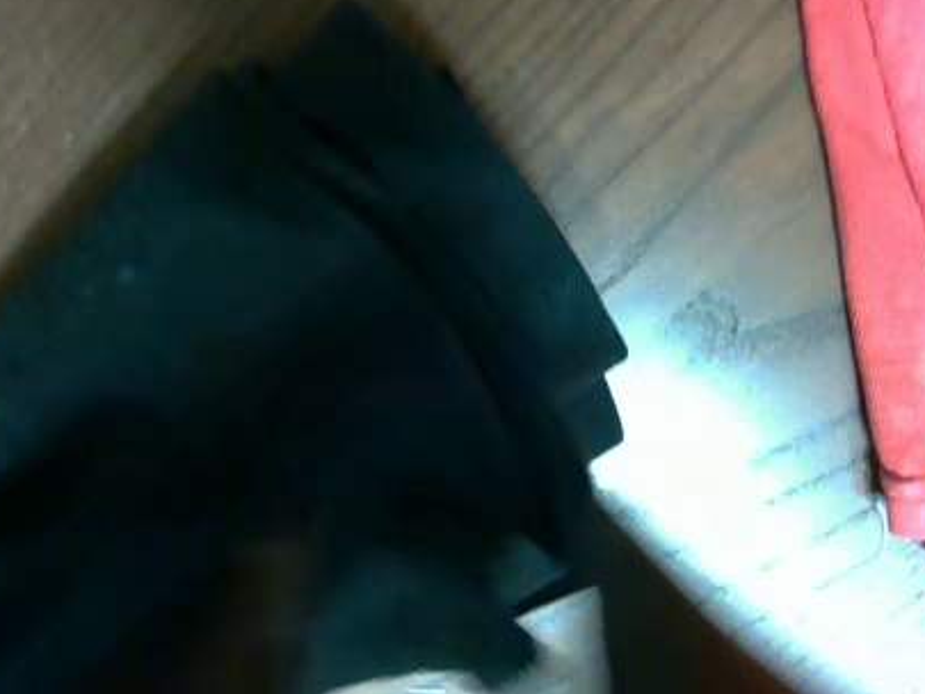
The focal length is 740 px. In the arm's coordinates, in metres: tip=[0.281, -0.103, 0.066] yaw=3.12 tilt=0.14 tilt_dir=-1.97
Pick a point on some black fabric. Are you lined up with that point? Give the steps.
Black fabric: at (300, 352)
Where the gripper would land: (423, 348)
Gap right in the picture ≈ -0.027 m
Gap up in the picture ≈ -0.002 m
Picture right, in the arm's axes = (cos(yaw), sin(yaw)) = (cos(3.12), sin(3.12)) = (-1.000, 0.022)
Picture up, in the arm's axes = (-sin(yaw), cos(yaw)) = (-0.022, -1.000)
Move = gap right × picture right + gap up × picture up = -0.027 × (-1.000, 0.022) + (-0.002) × (-0.022, -1.000) = (0.027, 0.001) m
Target = tip + move = (0.281, -0.103) + (0.027, 0.001) = (0.308, -0.102) m
Distance to move = √(0.027² + 0.001²) = 0.027 m
Lined up (within 0.02 m)? 0.027 ≥ 0.02, so no
